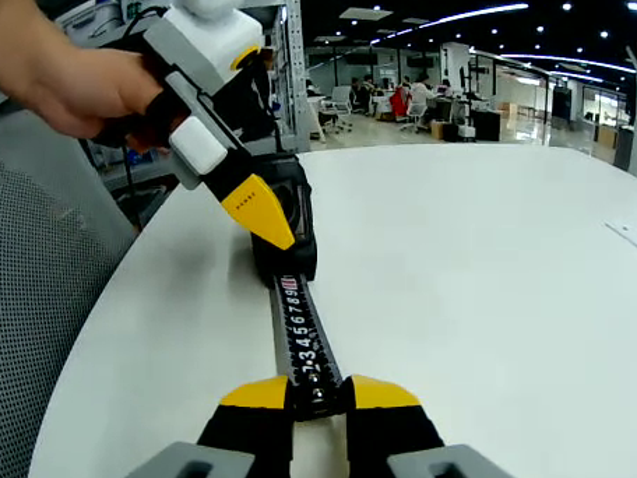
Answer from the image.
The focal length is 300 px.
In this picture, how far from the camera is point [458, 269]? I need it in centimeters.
Approx. 21.2 centimeters
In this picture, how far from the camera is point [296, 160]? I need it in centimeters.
Approx. 20.7 centimeters
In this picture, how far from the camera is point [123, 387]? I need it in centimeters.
Approx. 13.1 centimeters
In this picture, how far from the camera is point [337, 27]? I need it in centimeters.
Approx. 498.7 centimeters
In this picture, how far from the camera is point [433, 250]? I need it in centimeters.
Approx. 23.8 centimeters
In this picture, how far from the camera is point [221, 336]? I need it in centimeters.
Approx. 17.1 centimeters
